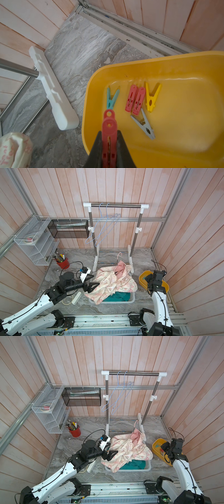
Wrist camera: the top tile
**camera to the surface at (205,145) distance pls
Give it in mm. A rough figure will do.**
156 mm

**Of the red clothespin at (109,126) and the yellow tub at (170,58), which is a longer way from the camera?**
the yellow tub

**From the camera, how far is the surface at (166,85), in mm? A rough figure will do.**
199 mm

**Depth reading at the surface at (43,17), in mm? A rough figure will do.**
385 mm

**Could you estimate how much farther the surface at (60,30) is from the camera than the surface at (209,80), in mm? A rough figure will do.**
256 mm

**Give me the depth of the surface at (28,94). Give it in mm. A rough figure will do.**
402 mm

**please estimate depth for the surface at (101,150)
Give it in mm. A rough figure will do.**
70 mm

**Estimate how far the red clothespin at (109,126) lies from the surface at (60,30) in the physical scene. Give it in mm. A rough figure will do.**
494 mm

